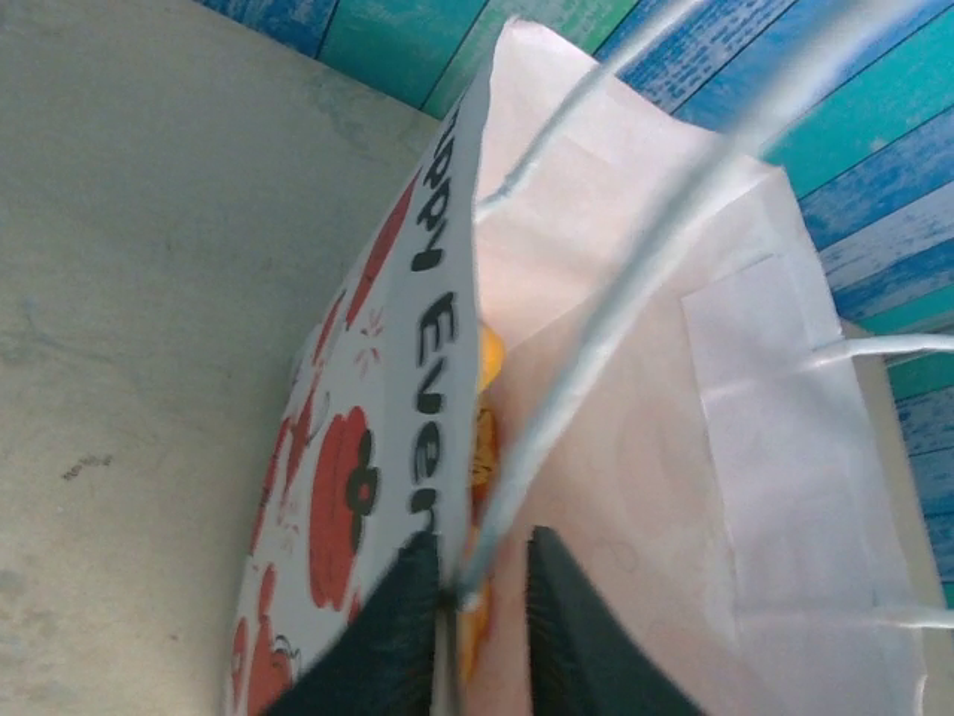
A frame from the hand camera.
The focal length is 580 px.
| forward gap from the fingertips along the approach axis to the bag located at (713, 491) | 0.078 m |
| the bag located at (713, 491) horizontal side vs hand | right |
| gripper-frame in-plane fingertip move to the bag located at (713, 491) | right: 0.074 m, down: 0.050 m |
